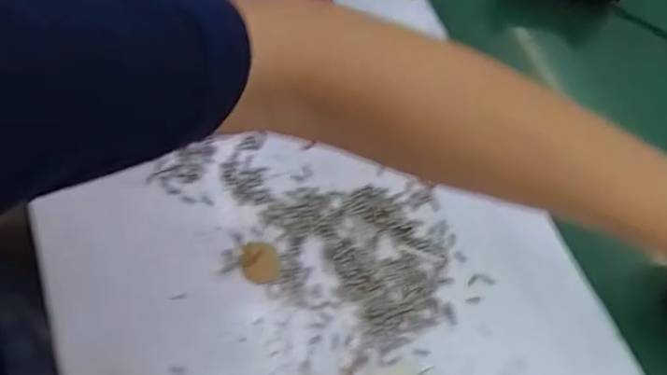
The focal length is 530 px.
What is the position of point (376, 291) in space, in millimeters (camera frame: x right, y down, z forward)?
(29, 70, 358)

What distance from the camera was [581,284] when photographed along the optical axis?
1.195 feet

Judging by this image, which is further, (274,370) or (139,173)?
(139,173)

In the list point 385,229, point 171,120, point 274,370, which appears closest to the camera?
point 171,120

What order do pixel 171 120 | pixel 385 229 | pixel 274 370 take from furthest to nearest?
pixel 385 229, pixel 274 370, pixel 171 120

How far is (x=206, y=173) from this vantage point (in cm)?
38.6

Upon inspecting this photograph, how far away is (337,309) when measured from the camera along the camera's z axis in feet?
1.16

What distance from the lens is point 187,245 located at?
0.36 meters

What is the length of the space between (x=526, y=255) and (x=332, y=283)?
0.451ft

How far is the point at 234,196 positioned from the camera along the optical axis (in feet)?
1.24

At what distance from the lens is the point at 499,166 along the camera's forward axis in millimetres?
224

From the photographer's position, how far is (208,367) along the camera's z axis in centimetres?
33.5

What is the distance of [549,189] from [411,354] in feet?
0.54

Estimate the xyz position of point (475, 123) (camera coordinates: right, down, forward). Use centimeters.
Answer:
(5.6, -2.6, 21.2)

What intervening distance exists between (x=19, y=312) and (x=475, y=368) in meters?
0.40

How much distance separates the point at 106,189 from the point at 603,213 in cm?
31.4

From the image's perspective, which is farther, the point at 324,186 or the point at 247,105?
the point at 324,186

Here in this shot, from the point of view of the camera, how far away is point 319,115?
0.22m

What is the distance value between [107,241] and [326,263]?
0.15 metres

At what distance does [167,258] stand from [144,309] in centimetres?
3.6

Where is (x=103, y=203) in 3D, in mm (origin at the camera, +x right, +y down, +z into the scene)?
(-162, 11, 373)

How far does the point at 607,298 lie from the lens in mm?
394

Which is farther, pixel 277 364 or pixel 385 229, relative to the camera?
pixel 385 229
